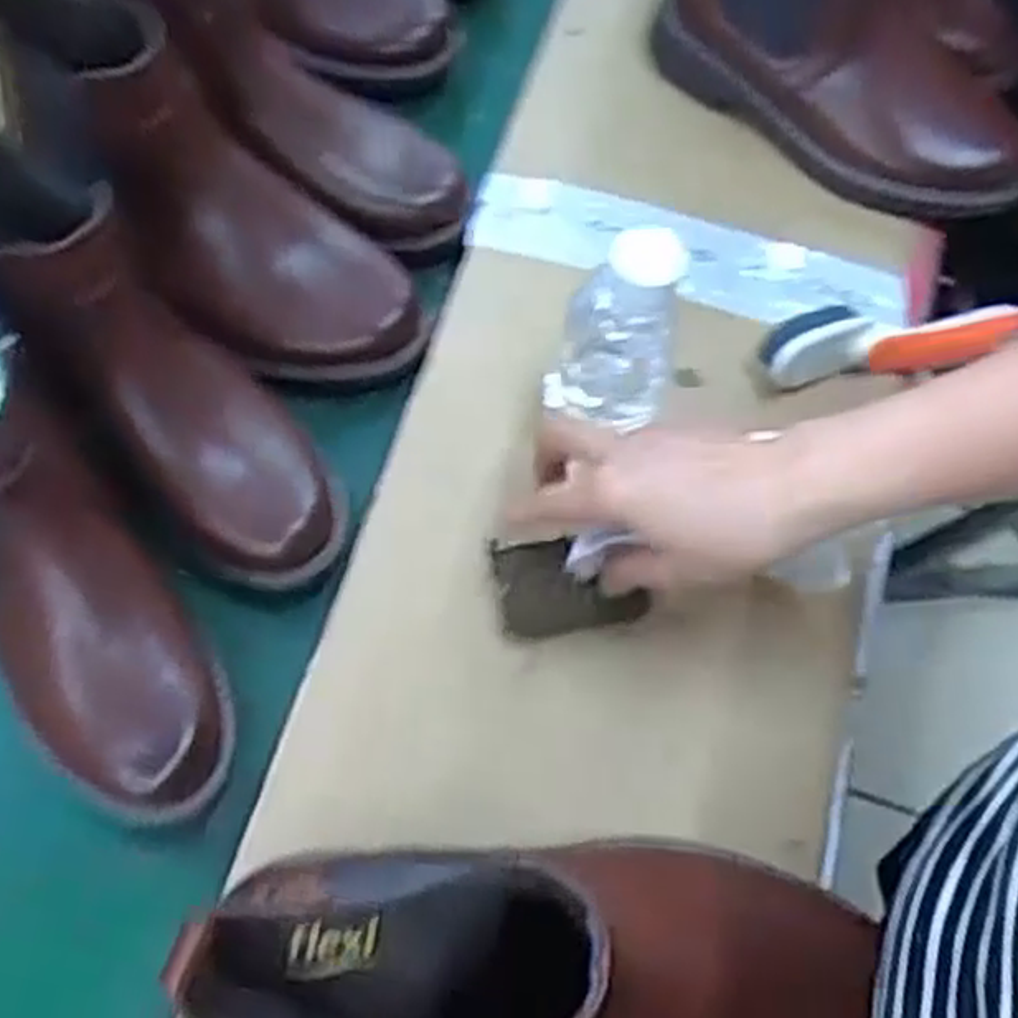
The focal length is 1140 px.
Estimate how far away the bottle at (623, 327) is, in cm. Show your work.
Edges: (655, 225), (594, 421)
True span ~ 9.8 cm
Apparent span = sqrt((655 - 594)**2 + (421 - 225)**2) = 205 px
Depth = focal length * true span / apparent span = 1140 * 9.8 / 205 = 54.5 cm
